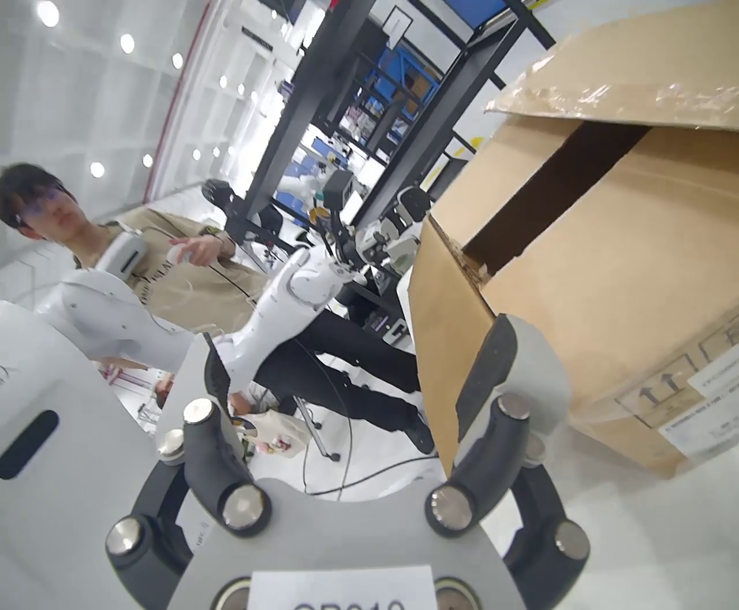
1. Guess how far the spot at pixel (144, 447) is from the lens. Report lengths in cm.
32.2 cm.
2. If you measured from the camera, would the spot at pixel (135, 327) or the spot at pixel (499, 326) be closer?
The spot at pixel (499, 326).
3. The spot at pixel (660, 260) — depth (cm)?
12.3 cm.
